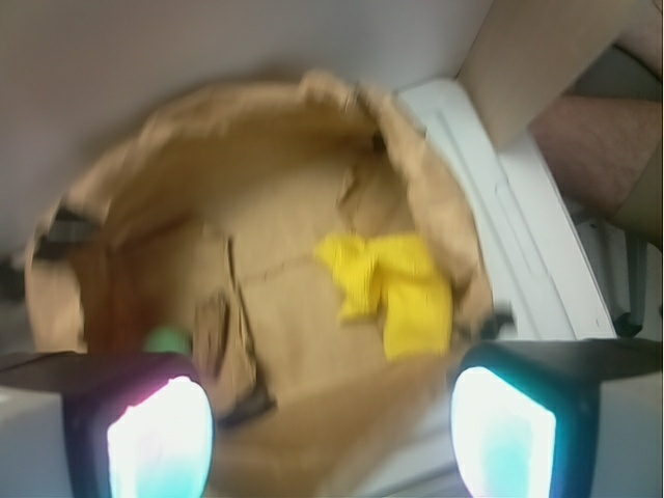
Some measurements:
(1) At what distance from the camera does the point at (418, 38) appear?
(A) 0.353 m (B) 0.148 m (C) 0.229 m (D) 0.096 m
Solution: (C) 0.229 m
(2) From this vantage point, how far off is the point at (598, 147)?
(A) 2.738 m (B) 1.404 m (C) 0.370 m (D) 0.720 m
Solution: (C) 0.370 m
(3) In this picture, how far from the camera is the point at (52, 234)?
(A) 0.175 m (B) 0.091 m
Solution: (A) 0.175 m
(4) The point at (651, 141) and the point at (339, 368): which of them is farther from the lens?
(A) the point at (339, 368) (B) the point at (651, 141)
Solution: (B) the point at (651, 141)
